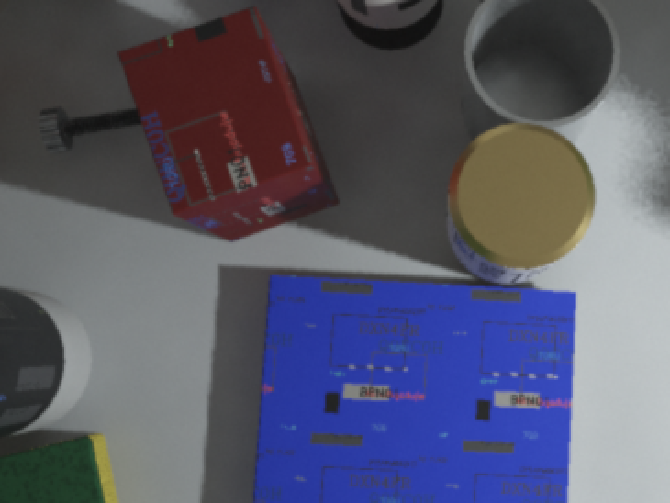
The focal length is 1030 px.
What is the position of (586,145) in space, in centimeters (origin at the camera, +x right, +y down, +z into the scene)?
(14.2, -6.0, 56.7)

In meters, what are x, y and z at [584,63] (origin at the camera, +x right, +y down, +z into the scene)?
(0.134, -0.101, 0.539)

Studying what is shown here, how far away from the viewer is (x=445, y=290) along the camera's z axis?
547 mm

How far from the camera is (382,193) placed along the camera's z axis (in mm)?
577

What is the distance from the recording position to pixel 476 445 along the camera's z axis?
53.9cm

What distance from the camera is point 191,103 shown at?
1.517 feet

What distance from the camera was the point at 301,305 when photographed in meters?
0.56

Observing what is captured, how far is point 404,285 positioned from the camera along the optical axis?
550mm

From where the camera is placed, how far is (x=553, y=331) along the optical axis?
539 mm

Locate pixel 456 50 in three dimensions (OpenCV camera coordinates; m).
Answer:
(0.069, -0.114, 0.580)

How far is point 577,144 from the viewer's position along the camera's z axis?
0.57m

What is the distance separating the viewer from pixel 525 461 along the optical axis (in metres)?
0.54
